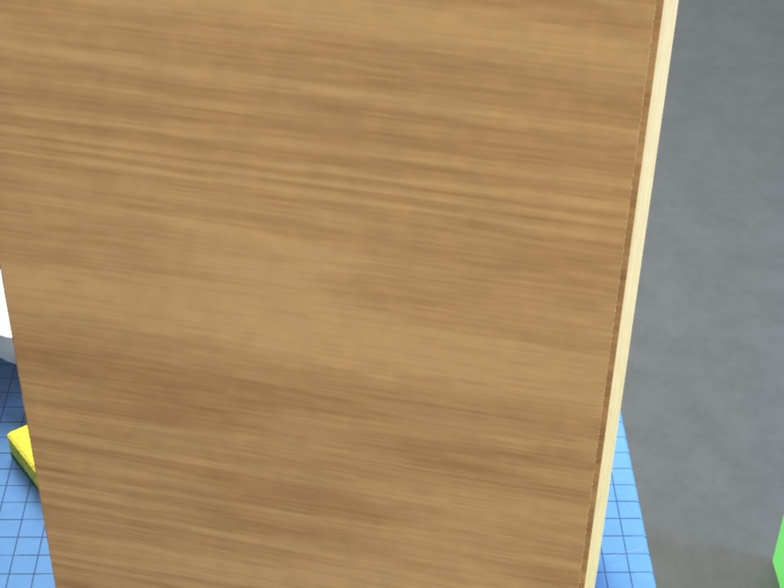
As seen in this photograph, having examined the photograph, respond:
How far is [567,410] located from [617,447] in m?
0.604

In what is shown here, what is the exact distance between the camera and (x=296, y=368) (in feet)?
2.157

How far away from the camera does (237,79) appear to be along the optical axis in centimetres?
57.7

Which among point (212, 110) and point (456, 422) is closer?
point (212, 110)

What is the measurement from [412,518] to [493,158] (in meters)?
0.197

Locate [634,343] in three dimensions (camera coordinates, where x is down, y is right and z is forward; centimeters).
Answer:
(7.7, 37.8, 240.6)

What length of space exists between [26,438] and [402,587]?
54.5 cm

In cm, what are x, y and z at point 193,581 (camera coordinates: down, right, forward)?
(14.1, -9.7, 75.7)

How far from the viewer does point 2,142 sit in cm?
62.0

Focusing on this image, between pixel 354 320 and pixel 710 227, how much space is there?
2.104 metres

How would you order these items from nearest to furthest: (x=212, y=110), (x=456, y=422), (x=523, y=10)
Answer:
(x=523, y=10) < (x=212, y=110) < (x=456, y=422)

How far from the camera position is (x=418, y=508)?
692mm

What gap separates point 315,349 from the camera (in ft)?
2.128

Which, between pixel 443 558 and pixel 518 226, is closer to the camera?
pixel 518 226

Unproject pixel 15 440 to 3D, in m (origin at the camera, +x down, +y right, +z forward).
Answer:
(0.112, -0.289, 1.187)

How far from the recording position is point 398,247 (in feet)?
1.990

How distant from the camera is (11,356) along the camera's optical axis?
1.231m

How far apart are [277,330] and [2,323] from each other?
0.729m

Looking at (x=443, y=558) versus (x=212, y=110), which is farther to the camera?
(x=443, y=558)

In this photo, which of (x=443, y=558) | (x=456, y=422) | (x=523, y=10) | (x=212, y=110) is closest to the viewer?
(x=523, y=10)

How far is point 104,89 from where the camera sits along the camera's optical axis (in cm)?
59.3

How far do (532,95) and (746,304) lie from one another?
79.02 inches

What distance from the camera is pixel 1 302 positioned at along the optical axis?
52.44 inches
